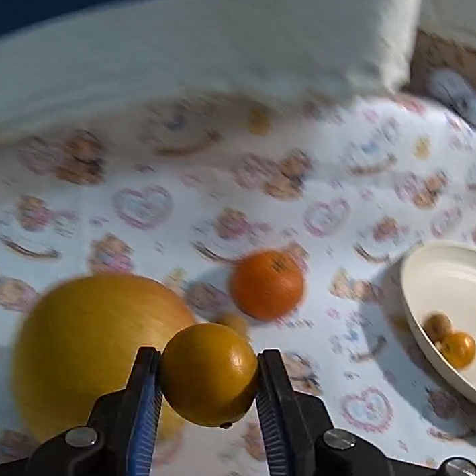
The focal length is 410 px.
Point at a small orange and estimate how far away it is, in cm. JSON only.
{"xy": [209, 374], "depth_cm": 10.5}
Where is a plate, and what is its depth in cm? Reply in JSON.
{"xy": [460, 276], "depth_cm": 33.2}
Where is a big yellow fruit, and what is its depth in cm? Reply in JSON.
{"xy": [87, 342], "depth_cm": 14.3}
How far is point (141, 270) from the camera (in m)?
0.28
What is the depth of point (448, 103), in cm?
29.4
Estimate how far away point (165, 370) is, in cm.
11.1
